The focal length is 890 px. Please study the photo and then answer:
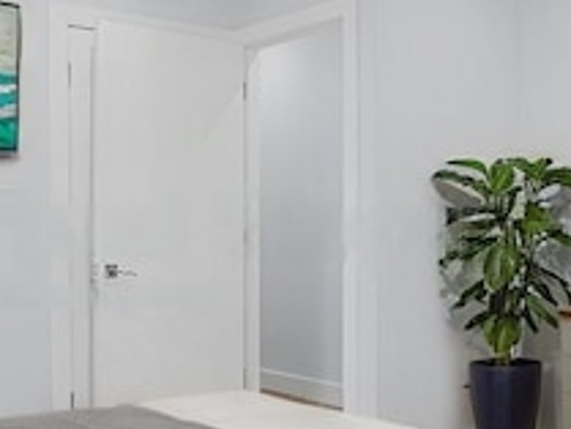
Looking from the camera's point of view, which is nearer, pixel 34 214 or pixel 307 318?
pixel 34 214

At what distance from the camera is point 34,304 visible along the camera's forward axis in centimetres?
394

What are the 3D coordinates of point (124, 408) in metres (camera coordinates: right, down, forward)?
(-0.48, 0.58, 2.64)

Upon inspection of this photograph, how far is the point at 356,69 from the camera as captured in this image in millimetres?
3925

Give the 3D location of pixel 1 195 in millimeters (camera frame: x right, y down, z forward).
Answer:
(-1228, -80, 3892)

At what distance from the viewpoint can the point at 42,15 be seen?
403 centimetres

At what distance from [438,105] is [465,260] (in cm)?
73

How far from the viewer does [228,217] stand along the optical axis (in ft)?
14.9

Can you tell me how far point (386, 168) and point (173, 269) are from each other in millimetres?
1192

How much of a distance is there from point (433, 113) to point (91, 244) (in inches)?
65.9

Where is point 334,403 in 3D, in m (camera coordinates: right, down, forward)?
(0.31, 1.18, 5.53)

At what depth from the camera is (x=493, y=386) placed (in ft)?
12.6

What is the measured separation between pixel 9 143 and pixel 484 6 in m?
2.31

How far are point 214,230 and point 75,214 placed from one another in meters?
0.73

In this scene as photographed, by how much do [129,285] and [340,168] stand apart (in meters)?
1.89

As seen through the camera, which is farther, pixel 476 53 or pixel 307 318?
pixel 307 318

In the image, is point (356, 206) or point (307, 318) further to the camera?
point (307, 318)

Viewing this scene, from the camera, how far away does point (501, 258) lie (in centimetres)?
384

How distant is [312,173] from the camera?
5.82 m

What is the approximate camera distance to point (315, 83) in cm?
586

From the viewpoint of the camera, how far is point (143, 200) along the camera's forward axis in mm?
4254
